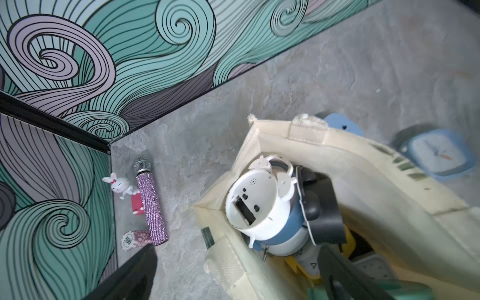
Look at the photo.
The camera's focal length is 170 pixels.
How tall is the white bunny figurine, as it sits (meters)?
0.085 m

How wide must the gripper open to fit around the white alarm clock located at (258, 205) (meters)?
0.108 m

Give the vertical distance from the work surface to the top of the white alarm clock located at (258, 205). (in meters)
0.209 m

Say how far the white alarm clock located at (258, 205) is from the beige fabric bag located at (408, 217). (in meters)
0.154 m

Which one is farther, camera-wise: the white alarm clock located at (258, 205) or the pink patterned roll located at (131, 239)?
the pink patterned roll

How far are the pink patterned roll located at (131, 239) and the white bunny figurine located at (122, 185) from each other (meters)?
0.136 m

